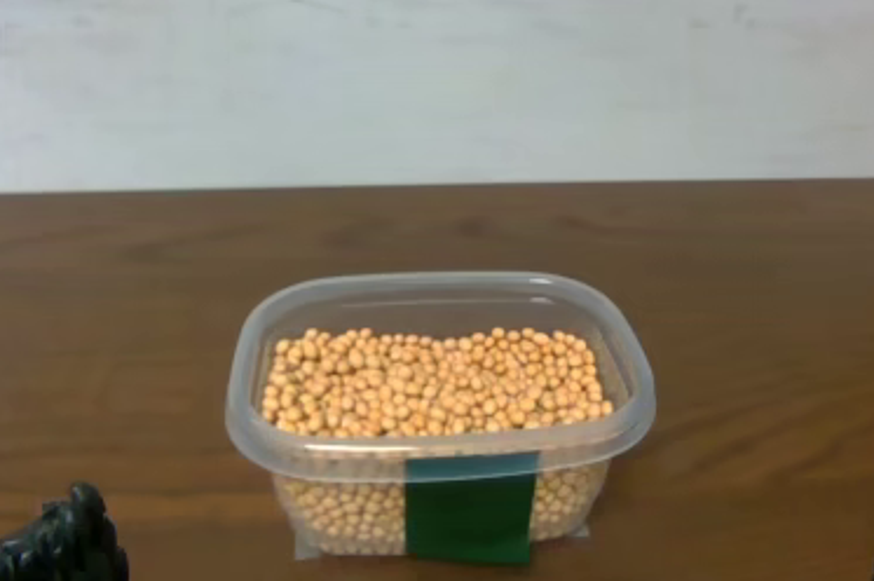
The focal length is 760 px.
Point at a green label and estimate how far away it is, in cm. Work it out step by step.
Position in the image: (469, 514)
Edges: (406, 508), (530, 508)
Size in the image = 530 − 406 = 124 px
True size ≈ 4.5 cm
Depth = focal length × true size / size in the image = 760 × 4.5 / 124 = 27.6 cm
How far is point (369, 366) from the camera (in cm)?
31.8
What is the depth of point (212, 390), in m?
0.39
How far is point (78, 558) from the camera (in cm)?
8.8
